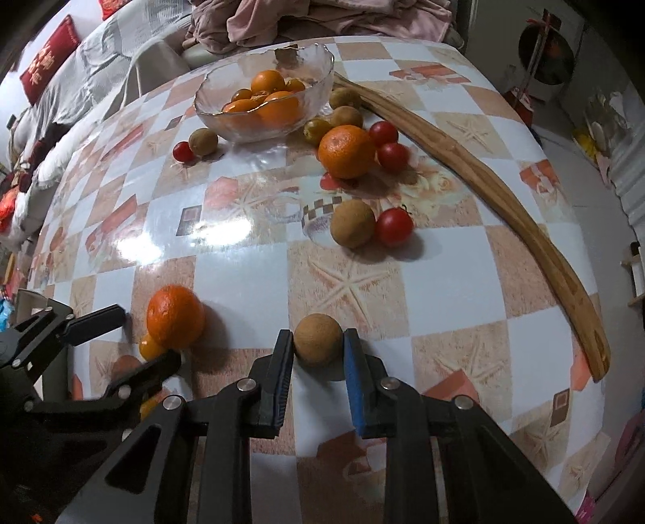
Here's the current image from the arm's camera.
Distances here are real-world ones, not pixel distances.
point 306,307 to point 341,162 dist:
3.5 inches
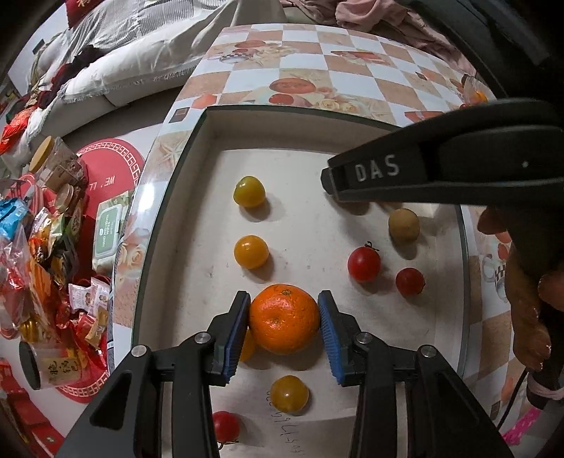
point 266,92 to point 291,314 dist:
8.9 inches
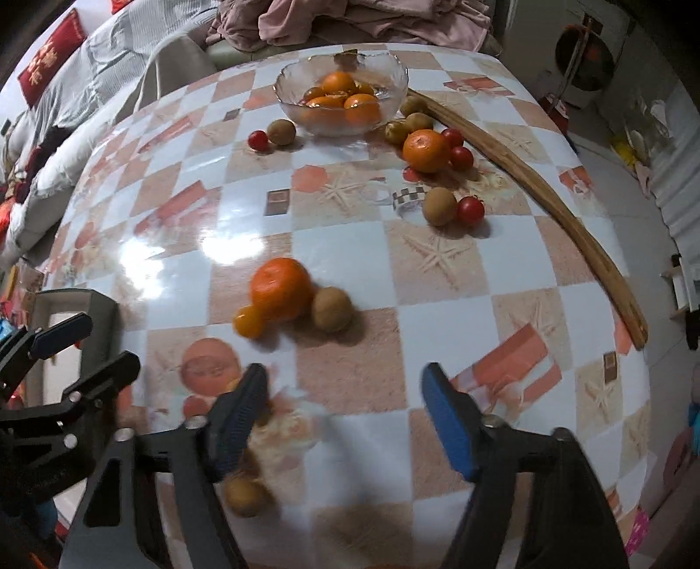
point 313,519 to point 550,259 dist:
10.0 inches
